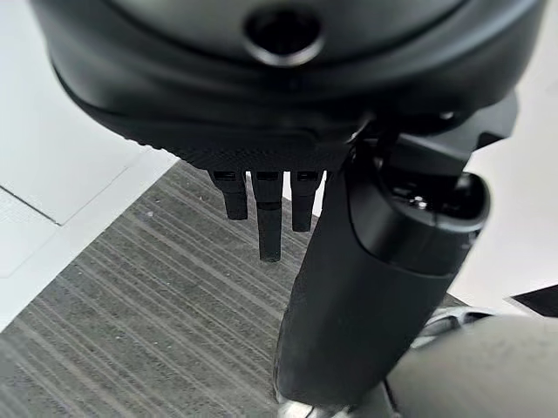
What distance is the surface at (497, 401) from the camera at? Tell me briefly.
The depth of the surface at (497, 401) is 0.071 metres.
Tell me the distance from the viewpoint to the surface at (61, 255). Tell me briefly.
The surface at (61, 255) is at a depth of 0.540 metres.
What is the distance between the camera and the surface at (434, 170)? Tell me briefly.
Looking through the camera, the surface at (434, 170) is about 0.060 metres away.
